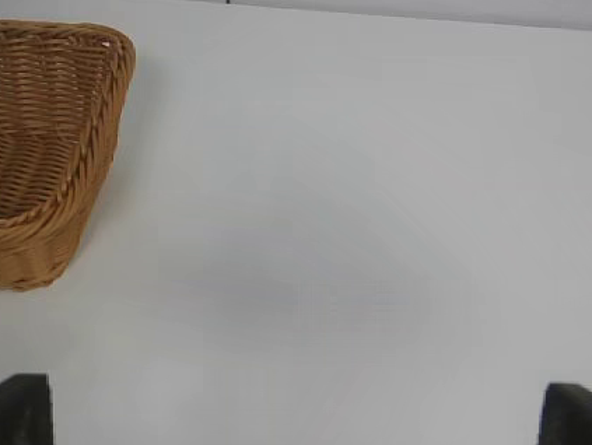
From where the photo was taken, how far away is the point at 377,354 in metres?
0.414

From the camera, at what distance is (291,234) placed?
1.587ft

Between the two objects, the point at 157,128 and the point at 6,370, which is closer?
the point at 6,370

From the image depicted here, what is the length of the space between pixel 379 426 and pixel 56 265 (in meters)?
0.215

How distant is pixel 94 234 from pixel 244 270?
109 millimetres

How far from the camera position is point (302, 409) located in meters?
0.389

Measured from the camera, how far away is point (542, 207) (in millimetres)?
500

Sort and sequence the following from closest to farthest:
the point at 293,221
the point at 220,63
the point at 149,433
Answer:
1. the point at 149,433
2. the point at 293,221
3. the point at 220,63

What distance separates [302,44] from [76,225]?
312 mm

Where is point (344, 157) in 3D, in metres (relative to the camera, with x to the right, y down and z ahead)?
(0.037, -0.049, 0.541)

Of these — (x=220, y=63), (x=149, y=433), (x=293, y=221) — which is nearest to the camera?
(x=149, y=433)

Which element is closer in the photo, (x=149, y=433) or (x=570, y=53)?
(x=149, y=433)

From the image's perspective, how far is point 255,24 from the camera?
0.684 metres

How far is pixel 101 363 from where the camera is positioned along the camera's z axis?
41.1 centimetres

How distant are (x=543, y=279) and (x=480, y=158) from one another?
12.1 cm

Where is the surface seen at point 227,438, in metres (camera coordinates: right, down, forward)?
(-0.036, 0.114, 0.377)

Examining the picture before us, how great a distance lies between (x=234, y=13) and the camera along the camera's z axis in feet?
2.295

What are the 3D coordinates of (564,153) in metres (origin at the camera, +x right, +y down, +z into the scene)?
(0.202, -0.052, 0.543)

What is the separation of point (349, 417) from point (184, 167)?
0.237 metres

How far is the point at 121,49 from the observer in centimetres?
48.7

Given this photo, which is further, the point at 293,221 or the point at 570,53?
the point at 570,53

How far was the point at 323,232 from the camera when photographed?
0.485 m

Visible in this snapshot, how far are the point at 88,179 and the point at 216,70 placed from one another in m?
0.229
